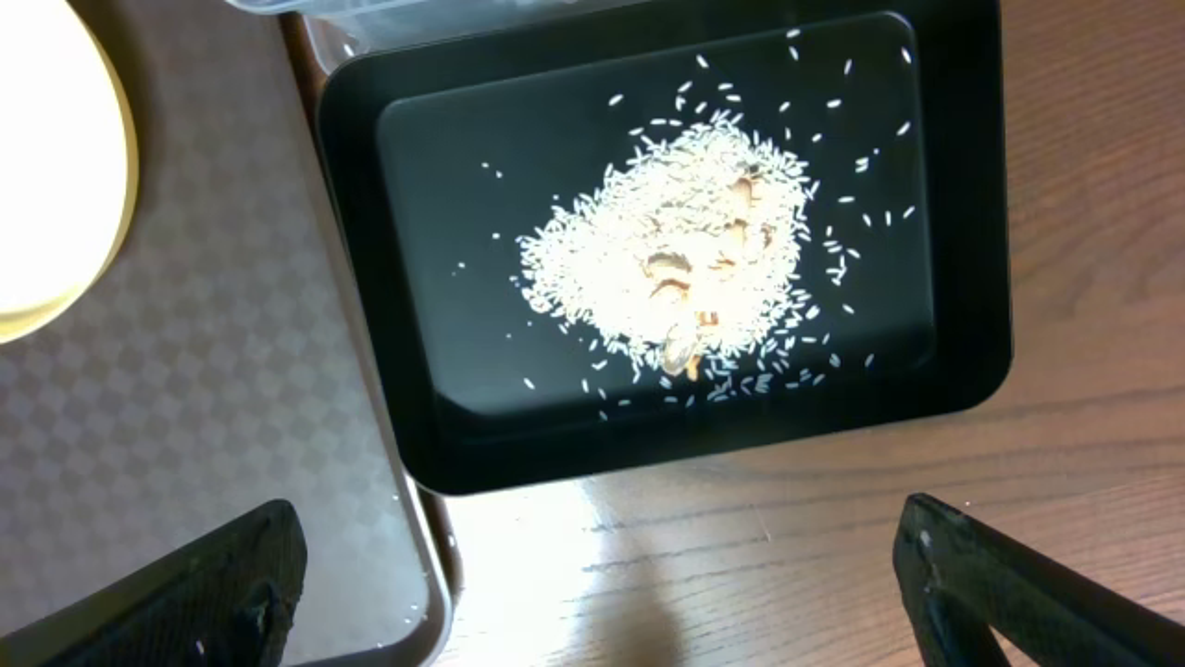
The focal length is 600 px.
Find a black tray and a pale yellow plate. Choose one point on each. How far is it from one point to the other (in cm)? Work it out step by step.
Black tray: at (434, 110), depth ≈ 27.3 cm
Pale yellow plate: at (67, 132), depth ≈ 27.1 cm
Offset in the image plane ≈ 16.7 cm
Depth offset = 27.3 - 27.1 = 0.2 cm
Total distance = √(offset in the image plane² + depth offset²) = √(16.7² + 0.2²) = 16.7 cm
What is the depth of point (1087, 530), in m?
0.325
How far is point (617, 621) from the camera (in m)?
0.330
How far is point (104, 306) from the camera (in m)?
0.288
